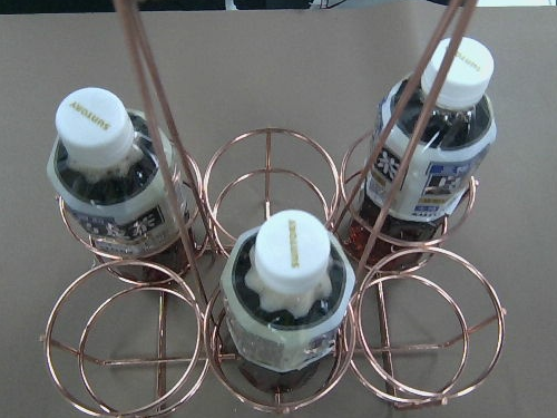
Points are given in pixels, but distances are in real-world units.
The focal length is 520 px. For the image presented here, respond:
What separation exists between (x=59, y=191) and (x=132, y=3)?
146 millimetres

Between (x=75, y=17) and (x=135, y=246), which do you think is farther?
(x=75, y=17)

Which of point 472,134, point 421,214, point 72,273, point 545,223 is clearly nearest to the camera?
point 472,134

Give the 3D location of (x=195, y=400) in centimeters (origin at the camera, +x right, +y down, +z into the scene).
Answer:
(-6.2, 14.2, 38.0)

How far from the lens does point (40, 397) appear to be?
37.7cm

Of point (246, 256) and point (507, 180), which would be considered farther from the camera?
point (507, 180)

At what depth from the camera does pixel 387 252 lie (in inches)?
14.34

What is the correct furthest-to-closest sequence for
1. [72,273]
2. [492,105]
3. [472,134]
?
[492,105]
[72,273]
[472,134]

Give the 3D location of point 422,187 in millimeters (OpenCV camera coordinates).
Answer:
(80, -12, 288)

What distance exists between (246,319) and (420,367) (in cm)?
22.0

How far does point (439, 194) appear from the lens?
294mm

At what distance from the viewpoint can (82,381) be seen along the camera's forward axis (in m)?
0.383

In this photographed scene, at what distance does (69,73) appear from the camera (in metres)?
0.494

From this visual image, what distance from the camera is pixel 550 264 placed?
0.433m

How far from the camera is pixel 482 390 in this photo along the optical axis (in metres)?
0.389

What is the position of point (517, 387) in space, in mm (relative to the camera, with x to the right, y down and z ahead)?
(184, 137, 391)

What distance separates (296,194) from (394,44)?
194 mm

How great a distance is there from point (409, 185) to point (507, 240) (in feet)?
0.654

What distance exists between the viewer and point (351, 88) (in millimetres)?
498

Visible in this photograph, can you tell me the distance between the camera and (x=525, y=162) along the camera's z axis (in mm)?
472

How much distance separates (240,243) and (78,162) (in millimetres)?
82

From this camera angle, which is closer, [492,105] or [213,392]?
[213,392]

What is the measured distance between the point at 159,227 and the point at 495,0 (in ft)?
1.983
